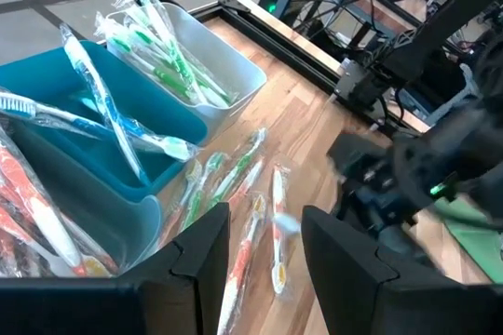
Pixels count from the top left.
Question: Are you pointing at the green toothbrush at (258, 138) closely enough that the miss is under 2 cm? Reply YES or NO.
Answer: NO.

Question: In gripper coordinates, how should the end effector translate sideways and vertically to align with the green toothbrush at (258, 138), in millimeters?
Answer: 19 mm right / 55 mm down.

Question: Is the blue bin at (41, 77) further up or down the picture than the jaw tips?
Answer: Up.

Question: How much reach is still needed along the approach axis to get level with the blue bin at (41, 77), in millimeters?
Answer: 244 mm.

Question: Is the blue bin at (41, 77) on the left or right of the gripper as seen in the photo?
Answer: Left.

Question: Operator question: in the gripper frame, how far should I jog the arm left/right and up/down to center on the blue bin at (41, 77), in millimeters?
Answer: 226 mm left / 39 mm up.

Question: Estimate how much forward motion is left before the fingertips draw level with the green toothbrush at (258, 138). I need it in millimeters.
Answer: 348 mm.

